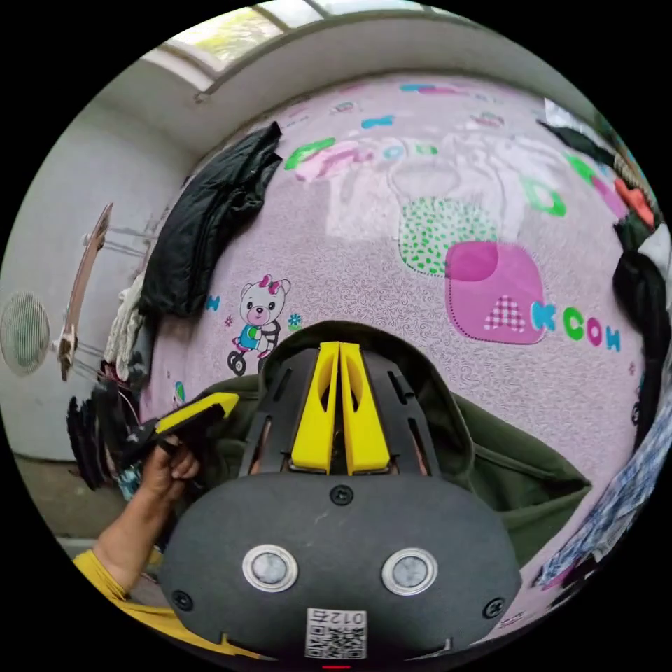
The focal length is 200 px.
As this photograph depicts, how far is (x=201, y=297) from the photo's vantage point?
294 mm
